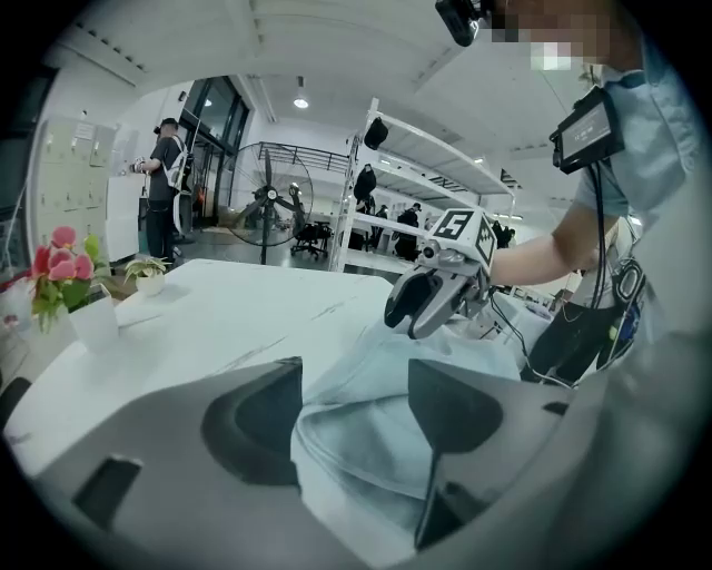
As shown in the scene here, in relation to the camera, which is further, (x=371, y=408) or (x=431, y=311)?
(x=431, y=311)

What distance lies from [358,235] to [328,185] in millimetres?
4487

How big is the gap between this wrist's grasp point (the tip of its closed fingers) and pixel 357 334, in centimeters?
18.2

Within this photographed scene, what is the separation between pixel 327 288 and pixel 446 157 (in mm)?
1816

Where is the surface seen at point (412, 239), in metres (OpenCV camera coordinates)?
(0.993, -0.732, 2.853)

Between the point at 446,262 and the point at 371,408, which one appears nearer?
the point at 371,408

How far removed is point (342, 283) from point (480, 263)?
39.6 centimetres

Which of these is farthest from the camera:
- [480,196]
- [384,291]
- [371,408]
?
[480,196]

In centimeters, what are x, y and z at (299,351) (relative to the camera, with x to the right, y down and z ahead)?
(-7.9, 9.8, 21.9)

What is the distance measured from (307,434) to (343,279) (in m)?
0.46

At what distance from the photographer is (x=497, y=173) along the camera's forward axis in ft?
5.98

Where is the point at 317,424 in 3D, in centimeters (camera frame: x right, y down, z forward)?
(-3.6, 13.5, 12.8)

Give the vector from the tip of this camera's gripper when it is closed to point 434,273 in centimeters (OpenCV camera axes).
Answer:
(10.7, -6.5, 12.4)

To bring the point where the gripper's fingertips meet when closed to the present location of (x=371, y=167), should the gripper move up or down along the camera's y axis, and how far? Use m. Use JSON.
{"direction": "up", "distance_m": 0.891}

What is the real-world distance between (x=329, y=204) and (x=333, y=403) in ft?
22.10

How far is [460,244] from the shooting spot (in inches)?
7.65

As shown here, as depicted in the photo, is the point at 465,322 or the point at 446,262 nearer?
the point at 446,262

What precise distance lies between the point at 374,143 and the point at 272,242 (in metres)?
1.11

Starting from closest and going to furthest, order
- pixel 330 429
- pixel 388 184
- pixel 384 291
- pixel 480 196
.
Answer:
pixel 330 429 < pixel 384 291 < pixel 388 184 < pixel 480 196

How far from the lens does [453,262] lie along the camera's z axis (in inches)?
8.29

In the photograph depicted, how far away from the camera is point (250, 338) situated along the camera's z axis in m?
0.21

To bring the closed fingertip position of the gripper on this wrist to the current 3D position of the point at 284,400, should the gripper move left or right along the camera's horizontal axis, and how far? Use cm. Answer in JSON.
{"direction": "left", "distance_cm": 4.3}

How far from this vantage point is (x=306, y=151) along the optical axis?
5.43 m

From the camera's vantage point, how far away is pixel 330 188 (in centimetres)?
602.8

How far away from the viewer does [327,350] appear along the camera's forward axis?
23.5cm

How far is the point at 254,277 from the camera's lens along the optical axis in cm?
41.8

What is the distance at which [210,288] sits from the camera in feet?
1.00
